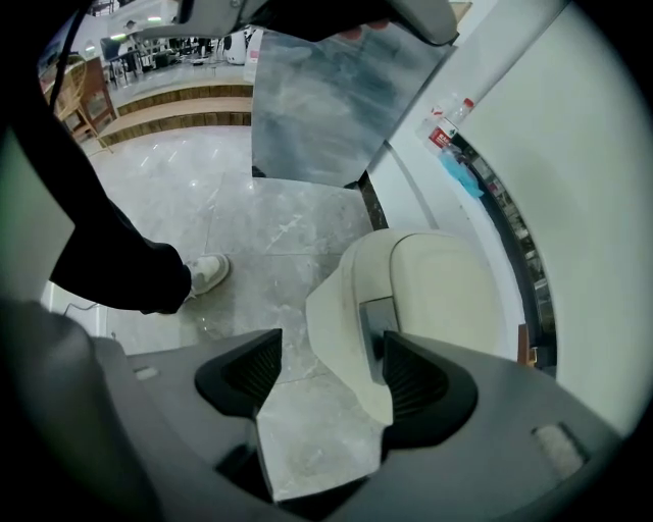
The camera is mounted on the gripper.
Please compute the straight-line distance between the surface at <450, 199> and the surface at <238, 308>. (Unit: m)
0.677 m.
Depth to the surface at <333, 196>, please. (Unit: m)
0.727 m.
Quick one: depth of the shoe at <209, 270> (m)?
0.358 m.
